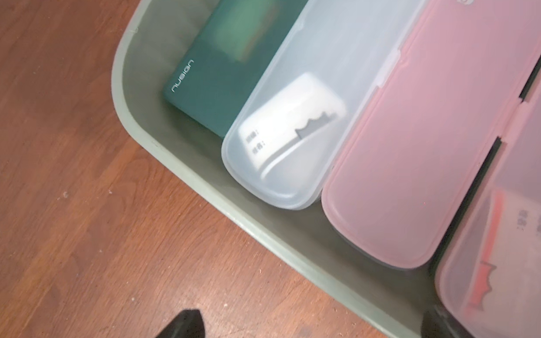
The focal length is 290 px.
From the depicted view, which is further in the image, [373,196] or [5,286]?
[5,286]

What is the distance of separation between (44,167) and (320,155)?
257 mm

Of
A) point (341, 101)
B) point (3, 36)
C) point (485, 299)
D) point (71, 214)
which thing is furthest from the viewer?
point (3, 36)

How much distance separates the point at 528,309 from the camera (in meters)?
0.13

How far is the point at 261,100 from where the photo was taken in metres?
0.21

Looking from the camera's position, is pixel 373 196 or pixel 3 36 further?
pixel 3 36

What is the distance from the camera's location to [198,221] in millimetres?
248

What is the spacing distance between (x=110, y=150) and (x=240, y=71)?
0.459ft

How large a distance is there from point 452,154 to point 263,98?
13.1 centimetres

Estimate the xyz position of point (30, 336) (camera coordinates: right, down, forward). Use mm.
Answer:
(-191, 127, 278)

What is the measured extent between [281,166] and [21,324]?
254 millimetres

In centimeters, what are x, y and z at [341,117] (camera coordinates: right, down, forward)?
(4.9, -3.3, 19.2)

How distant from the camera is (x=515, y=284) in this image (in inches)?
5.17

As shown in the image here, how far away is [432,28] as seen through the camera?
0.569ft

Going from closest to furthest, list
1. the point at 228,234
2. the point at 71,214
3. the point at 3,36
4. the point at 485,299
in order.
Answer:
the point at 485,299
the point at 228,234
the point at 71,214
the point at 3,36

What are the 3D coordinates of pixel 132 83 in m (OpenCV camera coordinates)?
(-0.097, -0.058, 0.231)

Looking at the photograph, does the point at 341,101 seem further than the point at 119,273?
No

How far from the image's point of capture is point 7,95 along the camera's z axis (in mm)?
330

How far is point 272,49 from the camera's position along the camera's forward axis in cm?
22.3

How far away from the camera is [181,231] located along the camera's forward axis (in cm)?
25.2

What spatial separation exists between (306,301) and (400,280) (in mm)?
72

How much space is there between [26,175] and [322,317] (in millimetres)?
289

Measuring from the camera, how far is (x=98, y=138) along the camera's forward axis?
290mm
